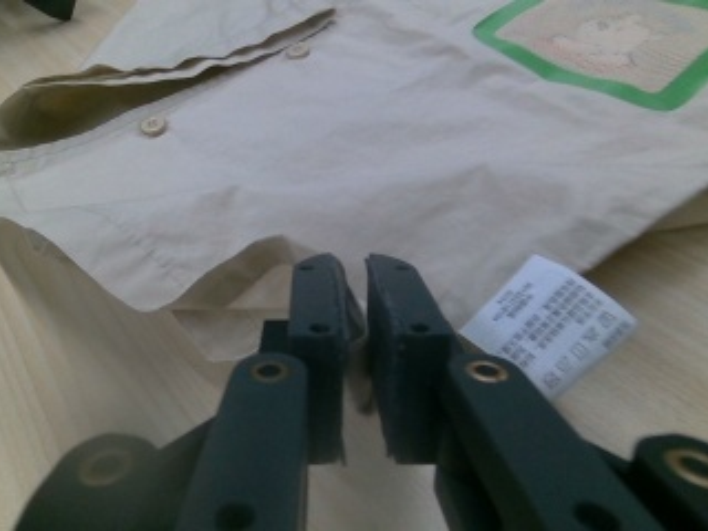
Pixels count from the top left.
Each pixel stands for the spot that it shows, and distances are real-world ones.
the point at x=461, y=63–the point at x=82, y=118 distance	6.6 in.
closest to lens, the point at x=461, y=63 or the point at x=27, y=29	The point at x=461, y=63.
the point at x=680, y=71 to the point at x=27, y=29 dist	13.7 in.
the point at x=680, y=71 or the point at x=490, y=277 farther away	The point at x=680, y=71.
